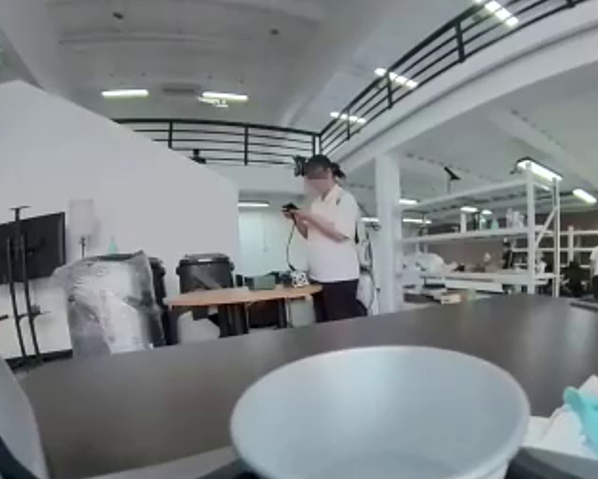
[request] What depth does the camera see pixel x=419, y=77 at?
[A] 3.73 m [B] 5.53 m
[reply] [A]
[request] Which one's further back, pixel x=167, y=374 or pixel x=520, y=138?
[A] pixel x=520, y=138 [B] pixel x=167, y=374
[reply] [A]
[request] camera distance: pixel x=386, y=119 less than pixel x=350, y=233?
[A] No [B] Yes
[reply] [A]
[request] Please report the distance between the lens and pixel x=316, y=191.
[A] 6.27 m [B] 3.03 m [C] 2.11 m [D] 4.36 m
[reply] [C]
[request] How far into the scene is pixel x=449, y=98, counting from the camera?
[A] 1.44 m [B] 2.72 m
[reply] [B]
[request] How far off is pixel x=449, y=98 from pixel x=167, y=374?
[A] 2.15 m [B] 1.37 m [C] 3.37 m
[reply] [C]
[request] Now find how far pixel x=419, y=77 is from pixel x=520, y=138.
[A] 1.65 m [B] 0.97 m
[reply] [A]
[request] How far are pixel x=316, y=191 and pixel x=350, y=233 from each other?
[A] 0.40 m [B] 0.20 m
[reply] [A]
